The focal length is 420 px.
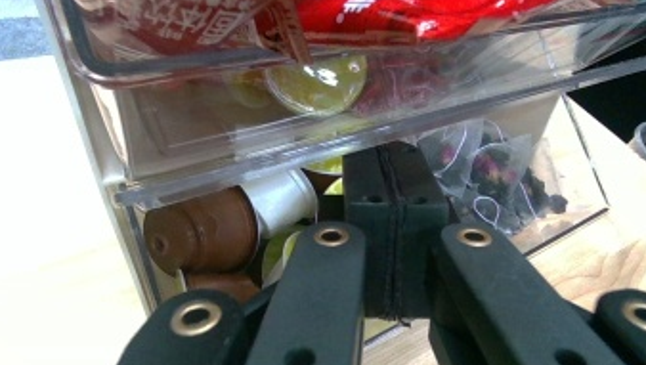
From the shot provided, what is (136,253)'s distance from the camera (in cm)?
16.0

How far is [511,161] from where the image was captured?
26.3cm

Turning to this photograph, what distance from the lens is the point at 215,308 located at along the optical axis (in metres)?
0.06

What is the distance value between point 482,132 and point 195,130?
7.49 inches

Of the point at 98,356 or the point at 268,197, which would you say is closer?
the point at 268,197

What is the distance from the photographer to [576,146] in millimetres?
259

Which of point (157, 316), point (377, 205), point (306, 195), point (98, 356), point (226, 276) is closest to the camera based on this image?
point (157, 316)

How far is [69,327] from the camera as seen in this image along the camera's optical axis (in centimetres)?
23.1

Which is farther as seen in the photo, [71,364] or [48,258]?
[48,258]

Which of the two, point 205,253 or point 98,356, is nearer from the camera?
point 205,253

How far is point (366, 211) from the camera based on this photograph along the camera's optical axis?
0.290 feet

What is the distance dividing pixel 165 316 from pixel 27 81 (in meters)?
0.36

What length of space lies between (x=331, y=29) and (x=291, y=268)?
1.52 inches

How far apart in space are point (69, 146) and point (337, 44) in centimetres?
30.1

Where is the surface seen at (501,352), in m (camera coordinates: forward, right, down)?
(0.053, 0.024, 0.023)

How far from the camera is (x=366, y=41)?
0.06 metres

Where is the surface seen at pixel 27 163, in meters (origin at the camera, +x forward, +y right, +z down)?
(0.290, -0.197, -0.013)

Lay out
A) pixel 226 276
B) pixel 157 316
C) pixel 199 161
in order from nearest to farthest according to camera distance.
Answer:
pixel 157 316 < pixel 199 161 < pixel 226 276

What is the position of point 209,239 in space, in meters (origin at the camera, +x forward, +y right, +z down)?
(0.182, -0.048, 0.025)

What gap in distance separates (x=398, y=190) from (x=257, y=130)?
0.277 feet

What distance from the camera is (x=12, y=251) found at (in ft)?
0.82

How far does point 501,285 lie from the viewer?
0.206 feet

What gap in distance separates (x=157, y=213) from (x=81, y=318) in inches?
4.03
